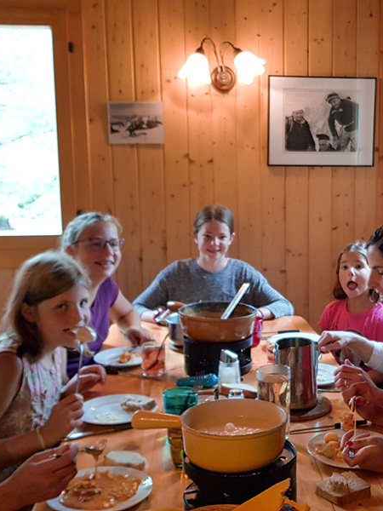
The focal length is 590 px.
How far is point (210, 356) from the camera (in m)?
1.867
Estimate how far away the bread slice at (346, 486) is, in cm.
116.6
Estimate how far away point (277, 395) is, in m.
1.421
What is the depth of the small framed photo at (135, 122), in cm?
366.2
